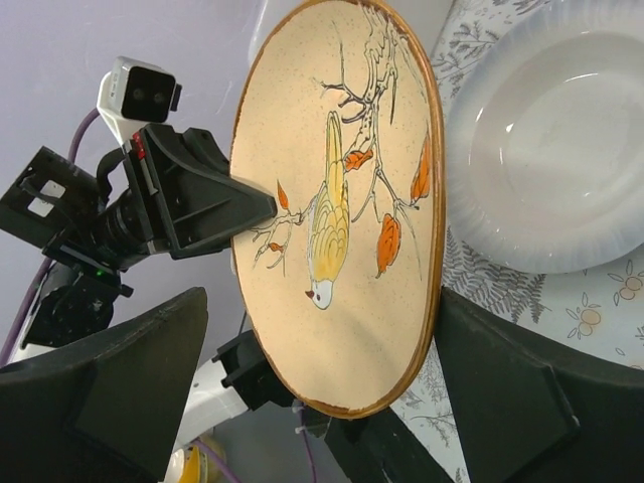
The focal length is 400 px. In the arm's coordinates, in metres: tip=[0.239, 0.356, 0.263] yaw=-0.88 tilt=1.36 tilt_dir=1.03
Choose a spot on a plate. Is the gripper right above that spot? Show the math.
Plate: pixel (338, 136)
Where the gripper would land: (377, 303)
Gap right in the picture ≈ -0.010 m
Gap up in the picture ≈ 0.079 m
Picture right, in the arm's axes = (cos(yaw), sin(yaw)) = (cos(-0.88), sin(-0.88)) = (0.637, -0.771)
Picture up, in the arm's axes = (-sin(yaw), cos(yaw)) = (0.771, 0.637)
Move = gap right × picture right + gap up × picture up = -0.010 × (0.637, -0.771) + 0.079 × (0.771, 0.637) = (0.055, 0.058) m
Goal = tip + move = (0.239, 0.356) + (0.055, 0.058) = (0.294, 0.414) m
Distance to move = √(0.055² + 0.058²) = 0.080 m
Lined up (within 0.02 m)? 0.080 ≥ 0.02, so no
